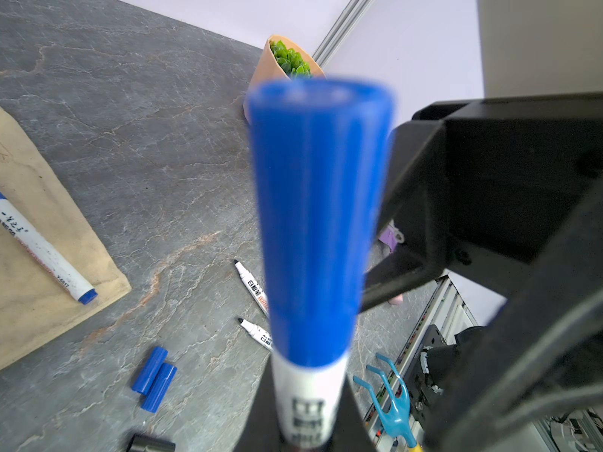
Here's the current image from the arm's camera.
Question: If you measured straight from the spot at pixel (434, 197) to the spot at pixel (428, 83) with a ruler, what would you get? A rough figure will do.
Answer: 68 centimetres

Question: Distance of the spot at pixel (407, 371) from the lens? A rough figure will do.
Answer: 44 centimetres

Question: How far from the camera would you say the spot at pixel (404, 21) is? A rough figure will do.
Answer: 64 centimetres

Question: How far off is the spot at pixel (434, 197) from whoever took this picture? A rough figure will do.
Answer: 10 centimetres

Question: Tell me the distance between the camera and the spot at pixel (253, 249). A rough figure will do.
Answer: 36 centimetres

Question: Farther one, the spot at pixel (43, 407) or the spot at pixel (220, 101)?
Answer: The spot at pixel (220, 101)

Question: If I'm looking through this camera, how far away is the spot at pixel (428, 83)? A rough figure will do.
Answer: 64 centimetres

